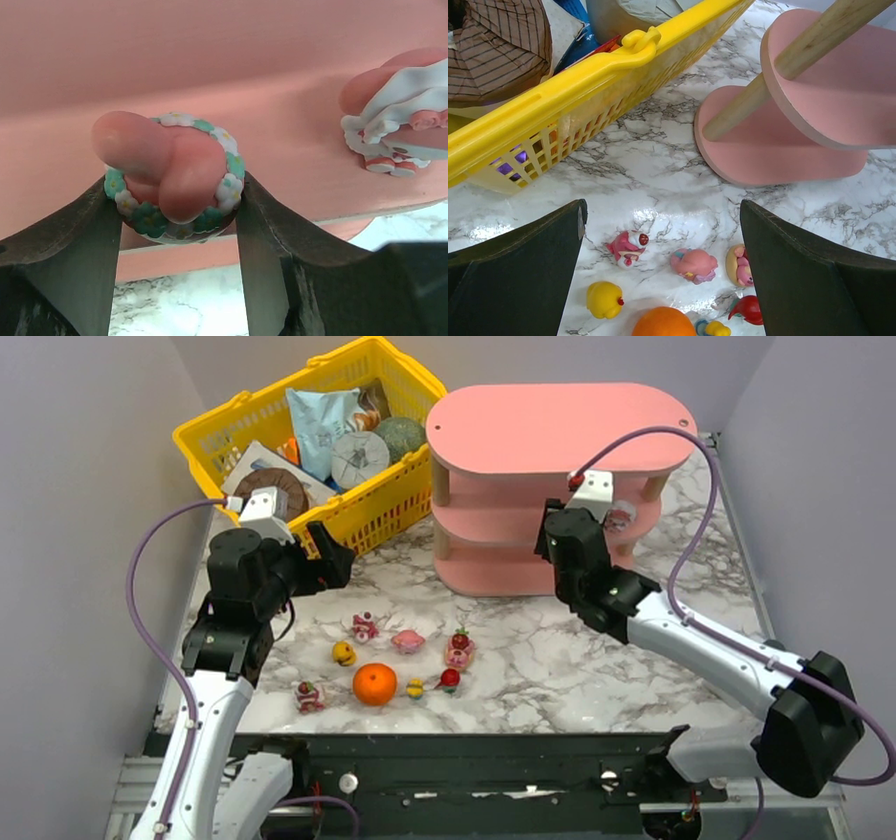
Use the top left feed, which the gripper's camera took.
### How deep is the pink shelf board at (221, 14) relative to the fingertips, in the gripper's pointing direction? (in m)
0.091 m

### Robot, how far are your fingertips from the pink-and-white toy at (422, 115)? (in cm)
8.7 cm

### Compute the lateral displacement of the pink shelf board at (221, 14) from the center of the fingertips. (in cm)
2.1 cm right

